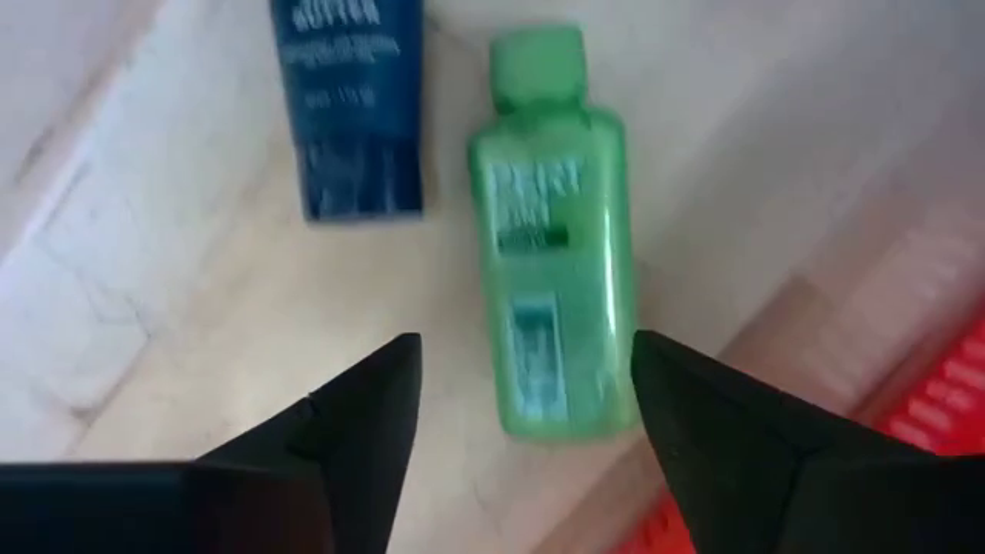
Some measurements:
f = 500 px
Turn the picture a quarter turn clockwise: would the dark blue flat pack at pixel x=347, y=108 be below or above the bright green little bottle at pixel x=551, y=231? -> Above
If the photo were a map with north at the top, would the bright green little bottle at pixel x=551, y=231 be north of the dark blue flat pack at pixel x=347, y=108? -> No
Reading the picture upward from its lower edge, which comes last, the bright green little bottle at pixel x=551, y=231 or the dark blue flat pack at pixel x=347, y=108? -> The dark blue flat pack
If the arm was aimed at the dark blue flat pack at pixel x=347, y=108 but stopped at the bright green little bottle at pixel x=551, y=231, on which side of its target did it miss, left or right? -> Right
